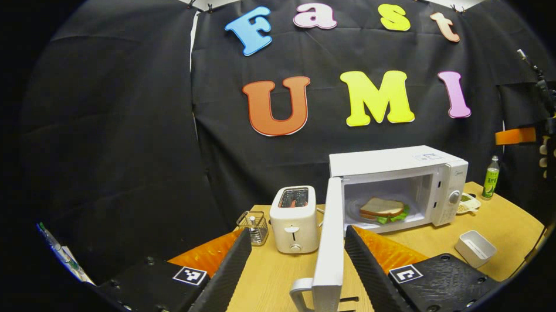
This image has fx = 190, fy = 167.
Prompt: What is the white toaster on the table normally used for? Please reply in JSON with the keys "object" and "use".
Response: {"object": "toaster", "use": "toasting slices of bread"}

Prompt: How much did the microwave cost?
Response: Can't tell from the photo.

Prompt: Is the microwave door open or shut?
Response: The microwave door is open.

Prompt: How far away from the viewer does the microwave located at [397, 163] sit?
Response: about 423 millimeters

